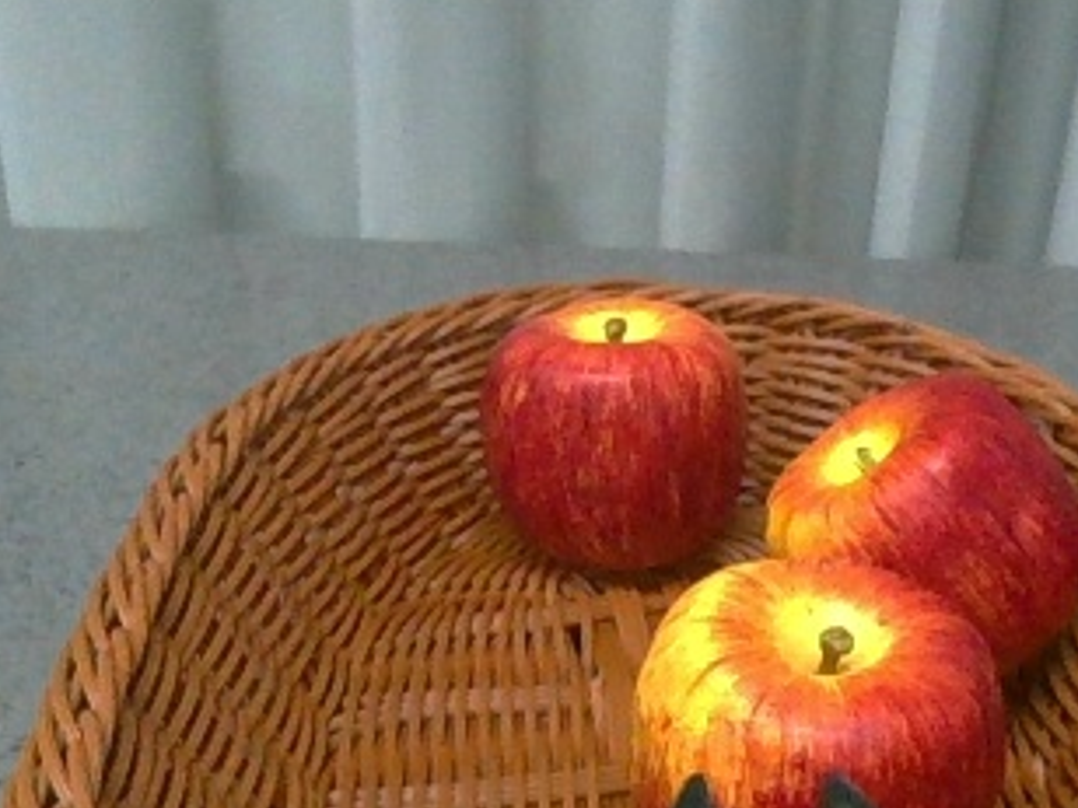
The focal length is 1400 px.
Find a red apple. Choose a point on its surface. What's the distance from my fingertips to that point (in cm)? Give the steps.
Where the fingertips would meet: pixel (733, 794), depth ~ 10.2 cm
Red apple: pixel (789, 673), depth ~ 24.8 cm
Ahead = object depth - fingertip depth = 24.8 - 10.2 = 14.6 cm
Right of the fingertips ~ 2.3 cm
Down from the fingertips ~ 0.9 cm
Total distance = sqrt(ahead**2 + right**2 + down**2) = sqrt(14.6**2 + 2.3**2 + 0.9**2) = 14.8 cm
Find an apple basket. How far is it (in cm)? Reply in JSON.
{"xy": [320, 785], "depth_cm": 30.9}
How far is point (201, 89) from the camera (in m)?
0.657
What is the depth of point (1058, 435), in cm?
35.6
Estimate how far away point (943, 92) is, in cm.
62.4
